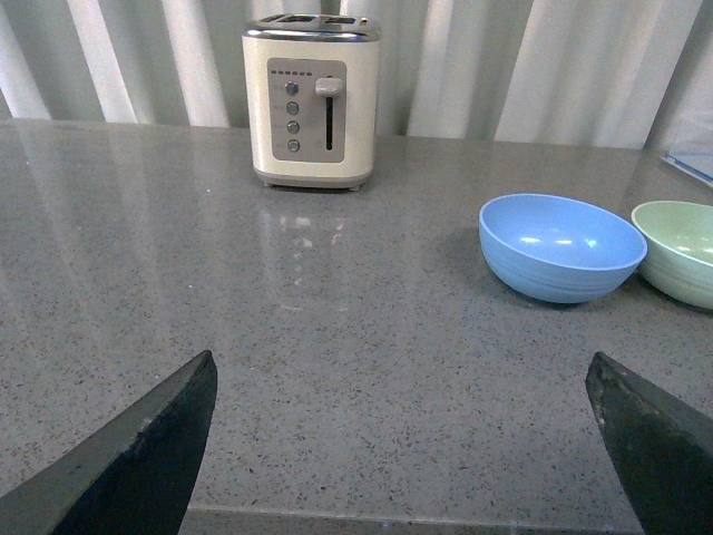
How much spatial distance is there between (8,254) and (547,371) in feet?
1.57

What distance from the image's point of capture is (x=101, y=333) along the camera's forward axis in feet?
1.06

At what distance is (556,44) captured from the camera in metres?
0.70

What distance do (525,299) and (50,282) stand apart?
0.41 metres

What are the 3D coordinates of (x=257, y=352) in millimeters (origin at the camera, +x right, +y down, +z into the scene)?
(-69, 55, 313)

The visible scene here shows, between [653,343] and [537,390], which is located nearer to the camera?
[537,390]

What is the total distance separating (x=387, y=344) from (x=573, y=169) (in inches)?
20.30

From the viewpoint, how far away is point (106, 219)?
48.1 cm

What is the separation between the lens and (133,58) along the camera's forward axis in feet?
2.42

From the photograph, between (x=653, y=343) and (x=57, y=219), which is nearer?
(x=653, y=343)

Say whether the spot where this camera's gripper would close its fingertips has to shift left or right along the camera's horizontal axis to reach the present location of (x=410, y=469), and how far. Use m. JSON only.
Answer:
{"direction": "right", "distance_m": 0.021}

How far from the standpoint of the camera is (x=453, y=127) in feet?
2.52

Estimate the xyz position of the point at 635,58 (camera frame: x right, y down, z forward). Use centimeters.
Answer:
(44.5, -34.4, 70.1)

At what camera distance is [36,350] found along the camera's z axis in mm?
307

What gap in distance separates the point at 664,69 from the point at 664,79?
0.054ft

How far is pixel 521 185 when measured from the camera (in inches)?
24.18

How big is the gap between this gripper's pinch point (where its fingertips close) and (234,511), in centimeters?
16.8

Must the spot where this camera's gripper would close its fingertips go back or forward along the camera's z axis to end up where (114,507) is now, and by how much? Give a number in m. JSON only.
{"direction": "back", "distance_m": 0.037}

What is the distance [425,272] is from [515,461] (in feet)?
0.64

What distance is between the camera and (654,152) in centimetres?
76.5

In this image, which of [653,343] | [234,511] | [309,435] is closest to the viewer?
[234,511]

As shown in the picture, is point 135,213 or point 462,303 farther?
point 135,213

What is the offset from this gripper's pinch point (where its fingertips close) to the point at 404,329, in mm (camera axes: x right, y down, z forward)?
(28, 21, 239)

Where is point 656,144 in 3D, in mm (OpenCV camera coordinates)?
(540, -233, 791)

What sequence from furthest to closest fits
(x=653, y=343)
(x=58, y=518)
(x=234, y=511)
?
(x=653, y=343) > (x=234, y=511) > (x=58, y=518)

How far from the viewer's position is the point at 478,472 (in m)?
0.24

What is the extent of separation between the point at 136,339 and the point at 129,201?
26.5cm
